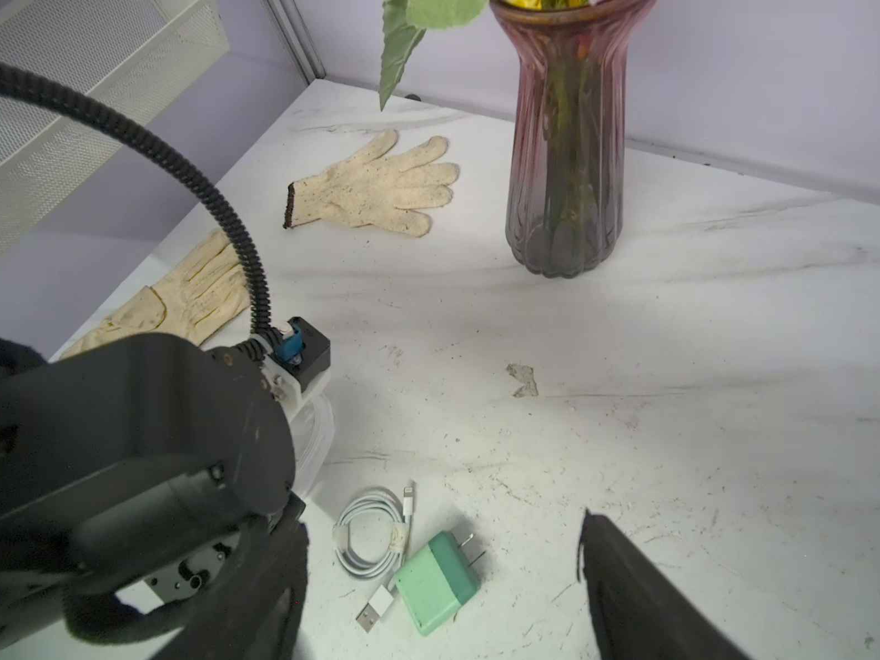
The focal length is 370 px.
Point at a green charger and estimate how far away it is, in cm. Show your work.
Position in the image: (437, 584)
Opposite edges: (405, 604), (466, 559)
Apparent size = √((466 − 405)² + (604 − 559)²) = 76 px
True size ≈ 4.9 cm
Depth = focal length × true size / apparent size = 370 × 4.9 / 76 = 23.9 cm
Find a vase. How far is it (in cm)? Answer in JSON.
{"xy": [566, 176], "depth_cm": 27.4}
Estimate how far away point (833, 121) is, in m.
0.320
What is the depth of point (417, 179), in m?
0.454
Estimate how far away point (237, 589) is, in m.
0.071
